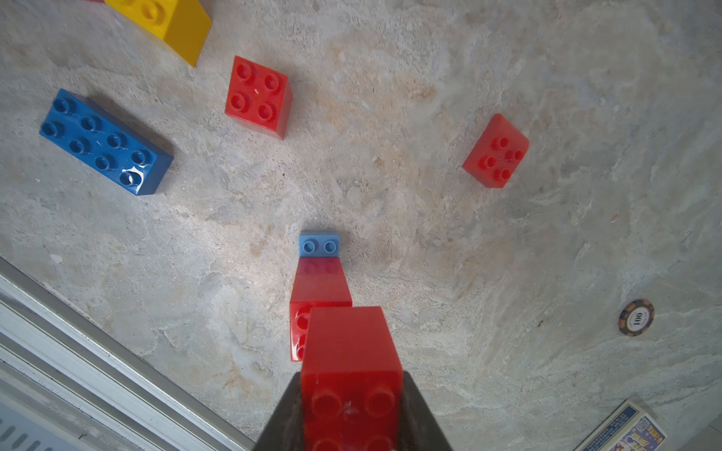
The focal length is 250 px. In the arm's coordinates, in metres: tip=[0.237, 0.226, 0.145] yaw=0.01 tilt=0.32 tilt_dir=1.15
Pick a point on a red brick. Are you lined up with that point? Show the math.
Red brick: at (351, 351)
Spot straight below the gripper: (352, 381)
Offset right in the image ~ -0.001 m
Offset up in the image ~ 0.016 m
Image right, in the arm's axes = (cos(yaw), sin(yaw)) = (cos(0.01), sin(0.01)) = (1.000, 0.010)
Image up, in the arm's axes = (-sin(yaw), cos(yaw)) = (-0.010, 1.000)
Move = offset right * image right + offset up * image up = -0.001 * (1.000, 0.010) + 0.016 * (-0.010, 1.000) = (-0.001, 0.016) m
Goal = tip + move = (0.237, 0.226) + (-0.001, 0.016) = (0.236, 0.242) m
Length of the move = sqrt((-0.001)**2 + 0.016**2) = 0.016 m
Lined up (within 0.02 m)? 0.016 < 0.02, so yes
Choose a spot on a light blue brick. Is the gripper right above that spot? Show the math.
Light blue brick: at (319, 242)
Spot straight below the gripper: (352, 381)
Offset right in the image ~ -0.011 m
Offset up in the image ~ 0.028 m
Image right, in the arm's axes = (cos(yaw), sin(yaw)) = (cos(0.01), sin(0.01)) = (1.000, 0.010)
Image up, in the arm's axes = (-sin(yaw), cos(yaw)) = (-0.010, 1.000)
Move = offset right * image right + offset up * image up = -0.011 * (1.000, 0.010) + 0.028 * (-0.010, 1.000) = (-0.011, 0.028) m
Goal = tip + move = (0.237, 0.226) + (-0.011, 0.028) = (0.226, 0.254) m
Length of the move = sqrt((-0.011)**2 + 0.028**2) = 0.030 m
Lined up (within 0.02 m)? 0.030 >= 0.02, so no
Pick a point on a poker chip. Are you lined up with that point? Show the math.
Poker chip: at (636, 317)
Spot straight below the gripper: (352, 381)
Offset right in the image ~ 0.336 m
Offset up in the image ~ -0.061 m (as if seen from straight overhead; perspective puts the point's pixel above the landing spot)
Image right, in the arm's axes = (cos(yaw), sin(yaw)) = (cos(0.01), sin(0.01)) = (1.000, 0.010)
Image up, in the arm's axes = (-sin(yaw), cos(yaw)) = (-0.010, 1.000)
Move = offset right * image right + offset up * image up = 0.336 * (1.000, 0.010) + (-0.061) * (-0.010, 1.000) = (0.337, -0.058) m
Goal = tip + move = (0.237, 0.226) + (0.337, -0.058) = (0.574, 0.168) m
Length of the move = sqrt(0.337**2 + (-0.058)**2) = 0.342 m
Lined up (within 0.02 m)? 0.342 >= 0.02, so no
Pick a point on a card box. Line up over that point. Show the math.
Card box: at (621, 433)
Spot straight below the gripper: (352, 381)
Offset right in the image ~ 0.335 m
Offset up in the image ~ -0.192 m
Image right, in the arm's axes = (cos(yaw), sin(yaw)) = (cos(0.01), sin(0.01)) = (1.000, 0.010)
Image up, in the arm's axes = (-sin(yaw), cos(yaw)) = (-0.010, 1.000)
Move = offset right * image right + offset up * image up = 0.335 * (1.000, 0.010) + (-0.192) * (-0.010, 1.000) = (0.337, -0.189) m
Goal = tip + move = (0.237, 0.226) + (0.337, -0.189) = (0.574, 0.037) m
Length of the move = sqrt(0.337**2 + (-0.189)**2) = 0.386 m
Lined up before moving (within 0.02 m)? 0.386 >= 0.02, so no
